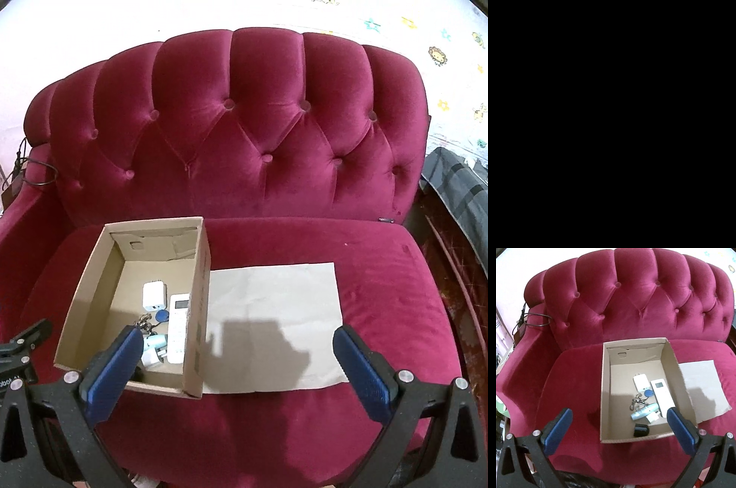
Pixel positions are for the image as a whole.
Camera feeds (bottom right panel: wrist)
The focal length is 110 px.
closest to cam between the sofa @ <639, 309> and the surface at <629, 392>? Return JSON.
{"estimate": "surface at <629, 392>"}

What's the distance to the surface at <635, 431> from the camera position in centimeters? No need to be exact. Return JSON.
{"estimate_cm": 27}

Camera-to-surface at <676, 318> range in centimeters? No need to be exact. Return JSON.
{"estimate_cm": 46}

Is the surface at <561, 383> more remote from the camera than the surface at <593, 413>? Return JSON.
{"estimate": true}

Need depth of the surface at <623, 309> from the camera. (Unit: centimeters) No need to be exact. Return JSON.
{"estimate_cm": 46}

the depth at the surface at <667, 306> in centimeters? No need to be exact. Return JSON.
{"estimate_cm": 43}

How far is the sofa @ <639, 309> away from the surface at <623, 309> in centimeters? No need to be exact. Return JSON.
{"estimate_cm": 7}

